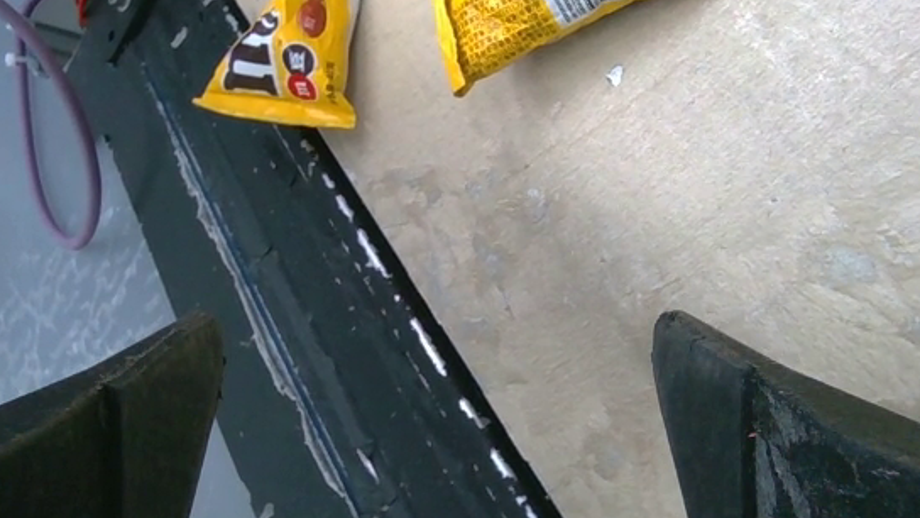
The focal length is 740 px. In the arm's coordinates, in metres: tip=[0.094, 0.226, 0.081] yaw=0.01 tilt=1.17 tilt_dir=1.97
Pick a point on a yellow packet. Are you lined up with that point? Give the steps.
Yellow packet: pixel (279, 82)
Going straight down, the gripper lands at: (619, 328)
Gap right in the image ≈ -0.115 m
Gap up in the image ≈ 0.090 m
Image right, in the arm's axes = (cos(yaw), sin(yaw)) = (cos(0.01), sin(0.01)) = (1.000, 0.010)
Image up, in the arm's axes = (-sin(yaw), cos(yaw)) = (-0.010, 1.000)
Move = gap right * image right + gap up * image up = -0.115 * (1.000, 0.010) + 0.090 * (-0.010, 1.000) = (-0.116, 0.089) m
Goal = tip + move = (0.094, 0.226) + (-0.116, 0.089) = (-0.022, 0.315) m
Distance to move = sqrt((-0.116)^2 + 0.089^2) = 0.146 m
Lined up (within 0.02 m)? 0.146 >= 0.02, so no
